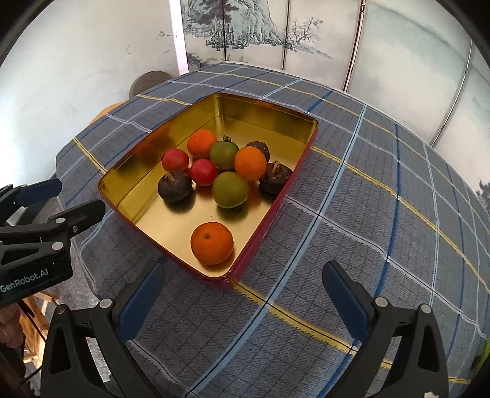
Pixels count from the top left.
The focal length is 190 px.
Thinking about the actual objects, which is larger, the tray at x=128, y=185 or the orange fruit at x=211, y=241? the tray
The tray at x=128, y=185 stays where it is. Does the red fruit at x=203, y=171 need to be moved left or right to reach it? left
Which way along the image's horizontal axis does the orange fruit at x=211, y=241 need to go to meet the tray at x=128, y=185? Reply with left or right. left
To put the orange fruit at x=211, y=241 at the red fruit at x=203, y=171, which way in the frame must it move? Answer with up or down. up
